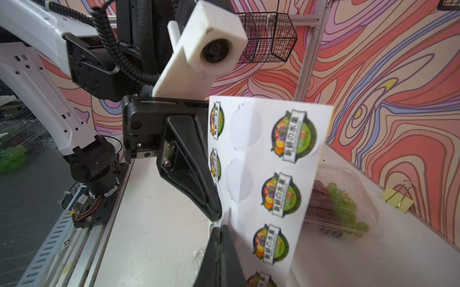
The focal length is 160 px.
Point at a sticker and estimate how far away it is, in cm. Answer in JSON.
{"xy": [294, 130], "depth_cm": 7.3}
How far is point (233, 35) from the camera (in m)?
0.099
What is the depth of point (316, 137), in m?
0.068
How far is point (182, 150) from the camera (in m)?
0.134
